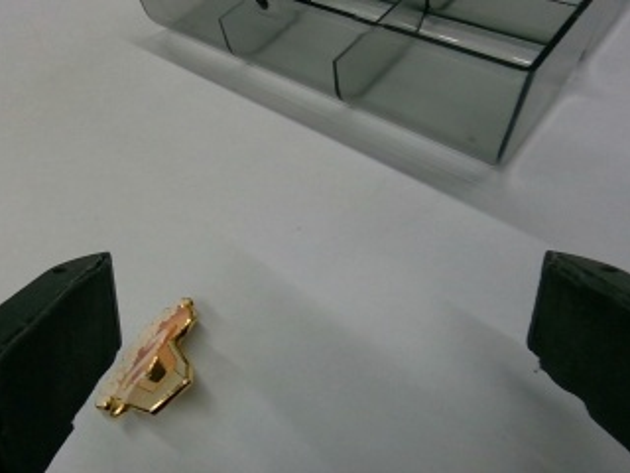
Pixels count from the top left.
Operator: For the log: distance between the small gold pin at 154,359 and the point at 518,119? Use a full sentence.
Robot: The 3D distance between the small gold pin at 154,359 and the point at 518,119 comes to 12.0 cm.
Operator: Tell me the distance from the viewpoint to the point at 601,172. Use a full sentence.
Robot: From where the picture was taken, the point at 601,172 is about 14.2 cm away.
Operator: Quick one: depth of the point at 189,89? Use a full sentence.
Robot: Looking through the camera, the point at 189,89 is about 19.1 cm away.
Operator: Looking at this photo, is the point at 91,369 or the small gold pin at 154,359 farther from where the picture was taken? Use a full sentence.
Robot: Between the point at 91,369 and the small gold pin at 154,359, the object deeper in the scene is the small gold pin at 154,359.
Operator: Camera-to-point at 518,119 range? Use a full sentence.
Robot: Along the camera's viewing axis, the point at 518,119 is 12.1 cm out.
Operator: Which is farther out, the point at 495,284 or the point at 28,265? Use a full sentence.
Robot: Measured from the camera, the farther of the point at 495,284 and the point at 28,265 is the point at 28,265.
